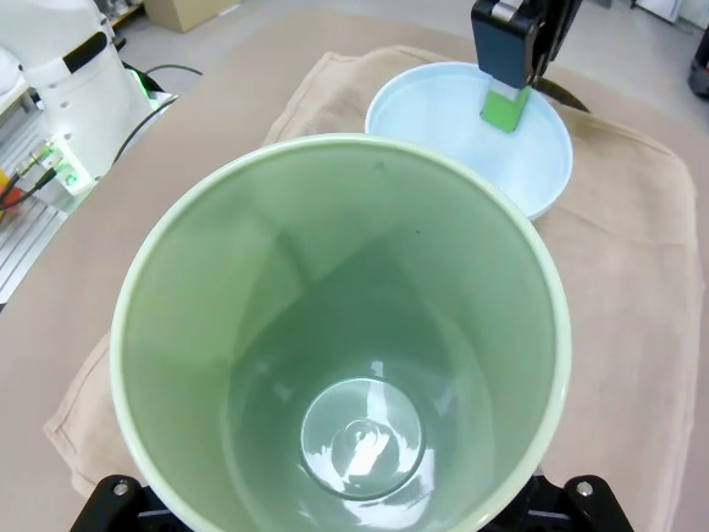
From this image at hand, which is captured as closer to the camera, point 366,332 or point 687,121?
point 366,332

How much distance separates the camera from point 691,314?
250 mm

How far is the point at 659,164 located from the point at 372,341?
307 mm

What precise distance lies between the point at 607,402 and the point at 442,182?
20.1 centimetres

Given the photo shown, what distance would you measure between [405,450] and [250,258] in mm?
97

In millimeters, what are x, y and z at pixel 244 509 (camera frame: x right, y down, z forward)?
(-26, 58, 93)

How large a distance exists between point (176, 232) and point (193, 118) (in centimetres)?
31.5

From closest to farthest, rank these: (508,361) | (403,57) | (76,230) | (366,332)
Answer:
(508,361)
(366,332)
(76,230)
(403,57)

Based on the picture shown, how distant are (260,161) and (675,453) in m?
0.276

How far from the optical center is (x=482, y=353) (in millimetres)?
117

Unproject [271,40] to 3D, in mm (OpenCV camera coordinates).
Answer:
(-87, -243, 429)

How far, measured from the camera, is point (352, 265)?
5.04 inches

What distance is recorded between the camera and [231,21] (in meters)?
2.130

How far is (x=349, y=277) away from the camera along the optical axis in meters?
0.132

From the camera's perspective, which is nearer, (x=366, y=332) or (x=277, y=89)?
(x=366, y=332)

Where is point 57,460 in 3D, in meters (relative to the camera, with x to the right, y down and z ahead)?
(-0.182, 0.117, 0.210)

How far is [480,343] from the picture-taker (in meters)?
0.117

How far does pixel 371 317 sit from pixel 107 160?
0.485 m

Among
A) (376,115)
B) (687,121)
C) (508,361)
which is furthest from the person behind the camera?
(687,121)

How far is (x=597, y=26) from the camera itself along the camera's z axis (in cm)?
212.5

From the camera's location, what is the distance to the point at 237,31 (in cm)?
205.9

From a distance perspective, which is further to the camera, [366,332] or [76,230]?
[76,230]

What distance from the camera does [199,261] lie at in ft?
0.331
